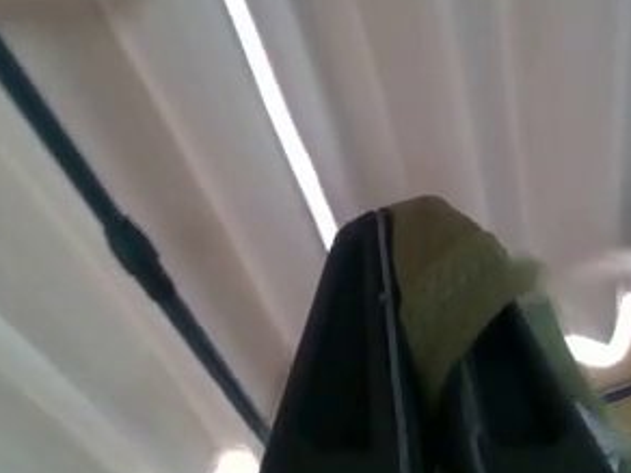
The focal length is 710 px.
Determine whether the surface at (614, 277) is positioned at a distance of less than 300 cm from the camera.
Yes.
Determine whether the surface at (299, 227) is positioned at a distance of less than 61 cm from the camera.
No.
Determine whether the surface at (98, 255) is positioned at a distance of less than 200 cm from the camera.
Yes.
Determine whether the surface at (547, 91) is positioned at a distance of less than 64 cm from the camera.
No.
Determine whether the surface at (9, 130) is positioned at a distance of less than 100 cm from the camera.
Yes.
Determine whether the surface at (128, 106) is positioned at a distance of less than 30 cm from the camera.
No.
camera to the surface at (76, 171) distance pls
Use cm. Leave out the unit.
54.9
